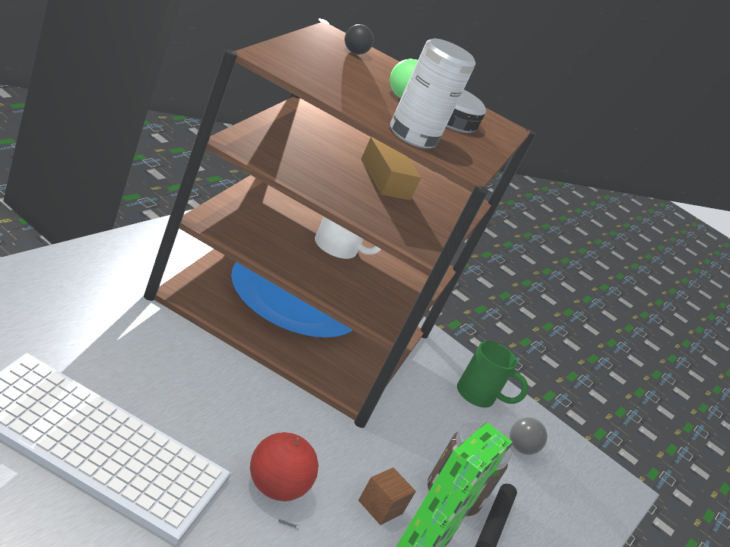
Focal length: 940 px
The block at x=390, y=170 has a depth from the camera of 1.3 m.
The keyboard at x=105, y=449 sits 1.1 m from the camera.
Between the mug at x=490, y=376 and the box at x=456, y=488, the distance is 0.4 m.
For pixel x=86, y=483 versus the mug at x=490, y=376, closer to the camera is pixel x=86, y=483.
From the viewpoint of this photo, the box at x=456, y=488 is 1.1 m away.
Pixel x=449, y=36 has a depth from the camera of 4.2 m.
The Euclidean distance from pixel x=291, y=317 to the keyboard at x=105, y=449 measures 0.4 m.
